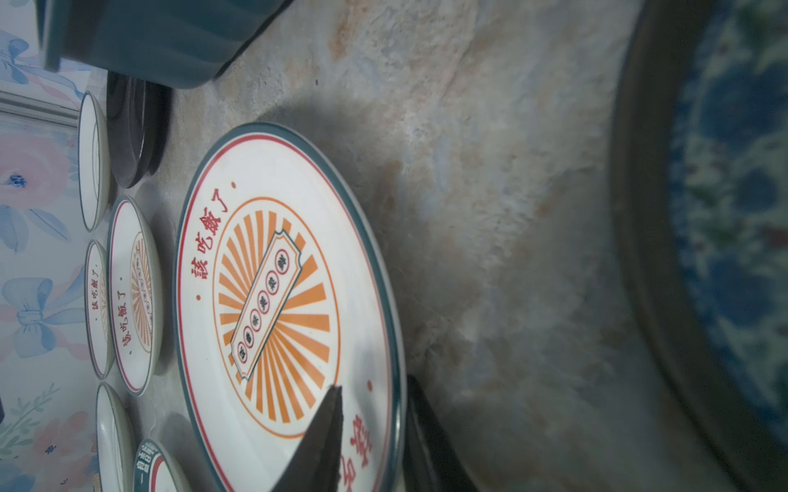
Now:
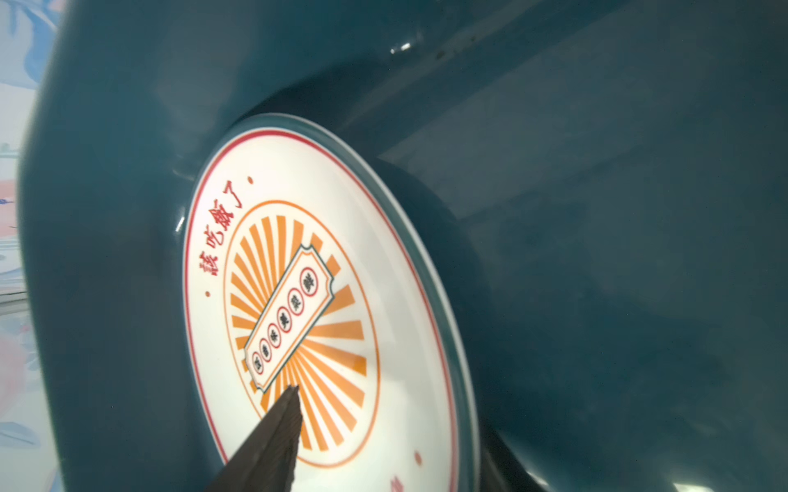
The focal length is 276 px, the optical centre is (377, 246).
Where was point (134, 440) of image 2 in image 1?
out of view
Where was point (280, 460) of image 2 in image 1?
on the gripper
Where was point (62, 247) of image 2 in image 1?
out of view
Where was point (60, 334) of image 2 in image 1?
out of view
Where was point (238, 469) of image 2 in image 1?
on the gripper
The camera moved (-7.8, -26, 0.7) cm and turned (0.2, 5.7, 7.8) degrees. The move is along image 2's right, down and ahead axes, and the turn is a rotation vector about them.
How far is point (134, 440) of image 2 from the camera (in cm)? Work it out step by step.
Same point in image 1: out of view, so can't triangulate
Depth by eye: about 15.0 cm
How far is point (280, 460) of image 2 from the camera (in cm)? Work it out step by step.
Same point in image 1: it moves with the camera, so can't triangulate
Depth by eye: about 6.4 cm
